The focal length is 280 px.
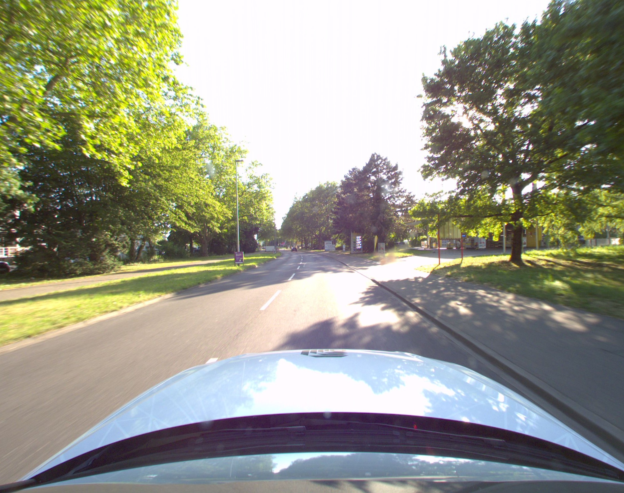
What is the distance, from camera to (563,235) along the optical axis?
19456 millimetres

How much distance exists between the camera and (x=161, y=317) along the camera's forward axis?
6.39 m

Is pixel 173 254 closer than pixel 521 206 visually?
No

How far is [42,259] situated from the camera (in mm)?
17291

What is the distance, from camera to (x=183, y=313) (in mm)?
6779

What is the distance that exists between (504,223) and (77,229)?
2770cm

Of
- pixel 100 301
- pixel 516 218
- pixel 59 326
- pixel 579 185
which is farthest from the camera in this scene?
pixel 516 218

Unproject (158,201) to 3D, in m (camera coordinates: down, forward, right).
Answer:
(-3.77, 23.76, -12.93)

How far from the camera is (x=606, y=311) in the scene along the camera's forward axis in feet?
16.5

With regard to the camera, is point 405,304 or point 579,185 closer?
point 405,304

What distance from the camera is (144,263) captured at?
29385 millimetres

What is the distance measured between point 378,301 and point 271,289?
13.6ft

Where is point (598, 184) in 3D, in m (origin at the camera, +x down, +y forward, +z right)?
(-2.46, 10.79, 11.54)

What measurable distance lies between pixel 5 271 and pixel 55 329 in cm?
2006

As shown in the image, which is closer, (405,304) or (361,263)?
(405,304)

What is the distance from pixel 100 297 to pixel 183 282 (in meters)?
3.78

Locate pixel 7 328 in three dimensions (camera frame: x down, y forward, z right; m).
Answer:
(1.51, 5.36, -5.67)

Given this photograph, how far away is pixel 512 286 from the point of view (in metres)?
7.98

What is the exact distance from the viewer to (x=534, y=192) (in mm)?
12329

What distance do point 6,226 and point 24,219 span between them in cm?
161

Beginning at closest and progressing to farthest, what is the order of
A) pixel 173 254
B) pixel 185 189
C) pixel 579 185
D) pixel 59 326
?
pixel 59 326
pixel 579 185
pixel 185 189
pixel 173 254

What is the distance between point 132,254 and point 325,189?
173 ft

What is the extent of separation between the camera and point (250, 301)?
794 centimetres
